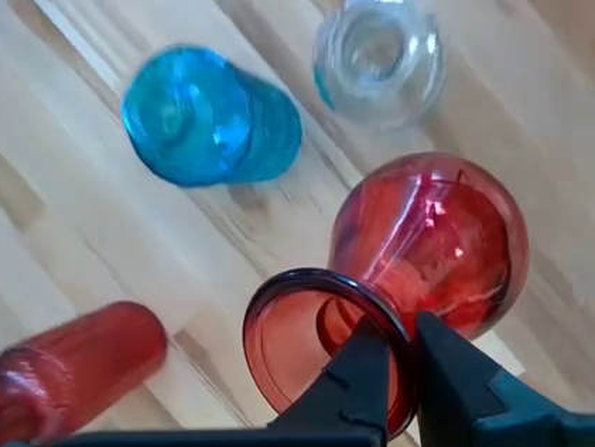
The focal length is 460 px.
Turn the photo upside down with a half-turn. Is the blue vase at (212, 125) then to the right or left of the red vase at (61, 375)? left
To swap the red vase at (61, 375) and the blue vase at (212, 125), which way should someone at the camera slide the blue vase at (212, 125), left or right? left
